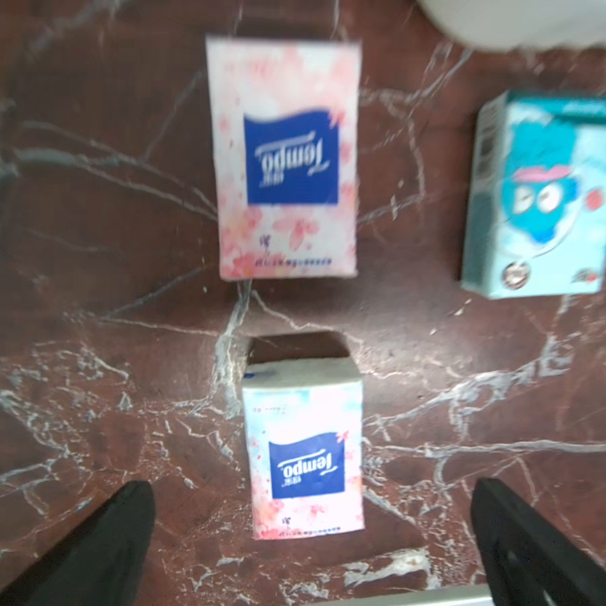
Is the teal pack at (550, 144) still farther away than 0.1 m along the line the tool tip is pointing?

nope

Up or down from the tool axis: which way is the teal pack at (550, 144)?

up

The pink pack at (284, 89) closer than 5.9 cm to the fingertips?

nope

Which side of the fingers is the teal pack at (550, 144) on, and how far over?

right by 3.5 in

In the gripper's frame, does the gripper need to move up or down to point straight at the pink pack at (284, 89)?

up

